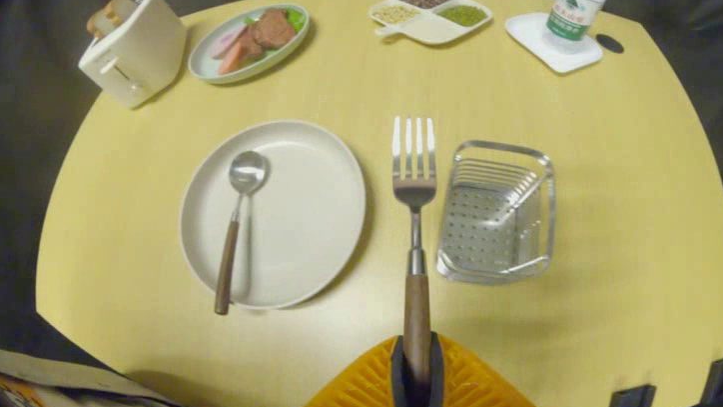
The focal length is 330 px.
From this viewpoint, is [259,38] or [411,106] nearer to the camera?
[411,106]

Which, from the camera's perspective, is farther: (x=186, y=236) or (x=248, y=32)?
(x=248, y=32)

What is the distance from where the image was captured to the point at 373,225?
1.029 feet

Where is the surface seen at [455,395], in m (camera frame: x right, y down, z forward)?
(0.028, 0.071, 0.085)

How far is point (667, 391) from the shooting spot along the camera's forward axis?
173mm

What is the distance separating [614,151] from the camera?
0.293 m

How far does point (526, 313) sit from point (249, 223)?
11.54 inches

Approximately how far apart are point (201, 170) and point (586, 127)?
0.447 m

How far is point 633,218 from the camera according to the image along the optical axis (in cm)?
26.0

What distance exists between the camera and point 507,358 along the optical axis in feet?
0.790

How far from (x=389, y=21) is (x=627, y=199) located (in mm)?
424

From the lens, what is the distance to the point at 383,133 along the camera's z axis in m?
0.352

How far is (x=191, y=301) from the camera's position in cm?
31.6

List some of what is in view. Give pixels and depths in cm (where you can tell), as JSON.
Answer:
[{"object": "wire cutlery holder", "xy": [498, 212]}, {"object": "spoon", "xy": [236, 228], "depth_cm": 30.8}, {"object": "round cream plate", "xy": [305, 216], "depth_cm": 32.3}, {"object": "yellow round table", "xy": [624, 246], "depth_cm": 25.3}, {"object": "fork", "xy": [413, 186], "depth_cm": 15.6}]

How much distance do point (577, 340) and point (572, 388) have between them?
58 millimetres

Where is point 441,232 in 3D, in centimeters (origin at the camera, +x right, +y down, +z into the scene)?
(6.6, 2.8, 26.5)

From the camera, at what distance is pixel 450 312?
0.268 meters

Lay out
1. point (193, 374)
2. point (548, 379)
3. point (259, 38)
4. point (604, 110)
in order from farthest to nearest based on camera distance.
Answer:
point (259, 38) > point (604, 110) > point (193, 374) > point (548, 379)
